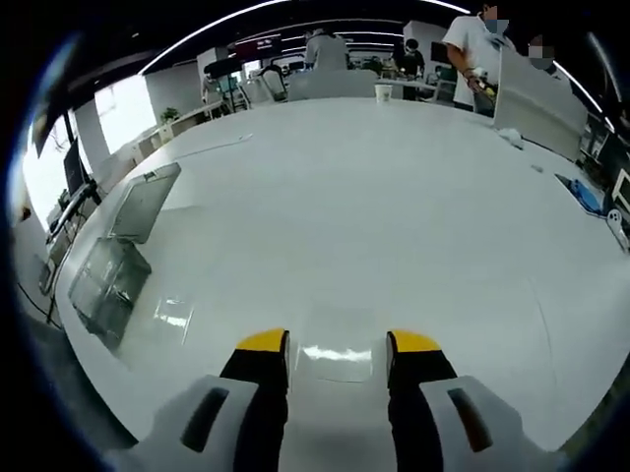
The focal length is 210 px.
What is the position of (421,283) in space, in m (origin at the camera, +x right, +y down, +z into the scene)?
(0.071, 0.034, 0.149)

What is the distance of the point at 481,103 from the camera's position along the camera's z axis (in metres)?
0.73

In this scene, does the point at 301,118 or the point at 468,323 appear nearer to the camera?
the point at 468,323

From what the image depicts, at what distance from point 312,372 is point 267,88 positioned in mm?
2219

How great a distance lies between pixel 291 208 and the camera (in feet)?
0.74

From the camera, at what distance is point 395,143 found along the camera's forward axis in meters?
0.35

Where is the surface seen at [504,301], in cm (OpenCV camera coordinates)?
(14.7, 5.2, 12.5)

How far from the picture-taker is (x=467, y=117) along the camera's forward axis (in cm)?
62.3

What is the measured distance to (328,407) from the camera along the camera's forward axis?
95mm

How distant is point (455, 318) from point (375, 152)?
282mm

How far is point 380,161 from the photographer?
0.966 feet

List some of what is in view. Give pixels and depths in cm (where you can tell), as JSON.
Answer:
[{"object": "tabletop", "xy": [413, 197], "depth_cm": 22.7}, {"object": "fixture box", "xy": [103, 285]}]

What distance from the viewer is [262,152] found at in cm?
36.5

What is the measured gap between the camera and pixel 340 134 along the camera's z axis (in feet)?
1.31

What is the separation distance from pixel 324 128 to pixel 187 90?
20.220 feet

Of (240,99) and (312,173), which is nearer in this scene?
(312,173)

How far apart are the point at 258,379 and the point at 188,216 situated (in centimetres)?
26.3

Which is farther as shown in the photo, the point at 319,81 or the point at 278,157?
the point at 319,81
